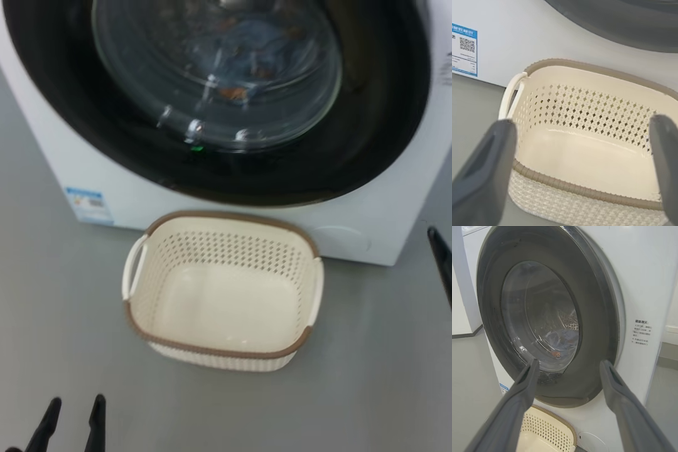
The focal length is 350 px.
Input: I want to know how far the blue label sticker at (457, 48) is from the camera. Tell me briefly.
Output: Maybe 583 millimetres.
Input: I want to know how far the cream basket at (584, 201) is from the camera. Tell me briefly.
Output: Maybe 421 millimetres.
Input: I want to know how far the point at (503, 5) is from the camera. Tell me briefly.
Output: Maybe 501 millimetres.
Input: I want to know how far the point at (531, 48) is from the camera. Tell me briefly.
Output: Maybe 553 millimetres.
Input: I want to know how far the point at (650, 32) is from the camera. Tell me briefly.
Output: Maybe 438 millimetres.
